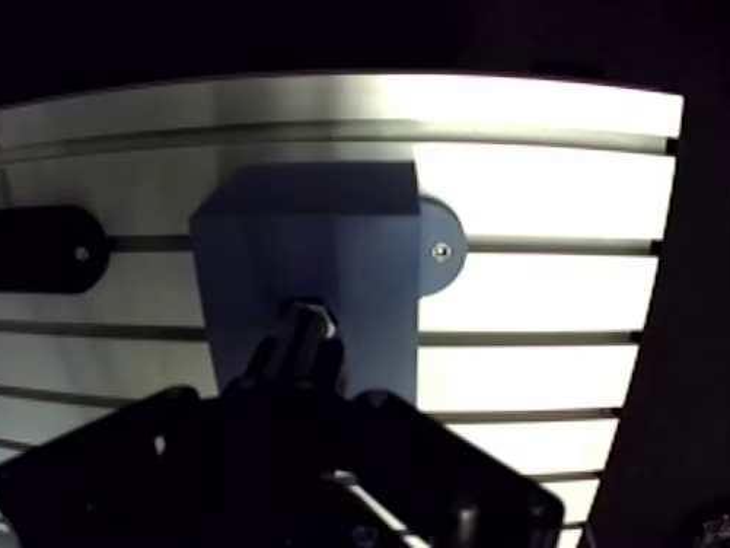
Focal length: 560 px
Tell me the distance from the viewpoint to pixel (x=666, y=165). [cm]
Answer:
About 22.3 cm from the camera.
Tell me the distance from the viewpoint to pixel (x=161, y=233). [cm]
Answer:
About 25.3 cm from the camera.
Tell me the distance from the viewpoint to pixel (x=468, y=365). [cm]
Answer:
About 27.4 cm from the camera.
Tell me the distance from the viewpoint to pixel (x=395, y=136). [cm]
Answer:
About 23.2 cm from the camera.
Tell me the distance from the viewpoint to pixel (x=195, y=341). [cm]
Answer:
About 27.8 cm from the camera.
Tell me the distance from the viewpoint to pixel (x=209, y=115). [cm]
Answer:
About 22.7 cm from the camera.
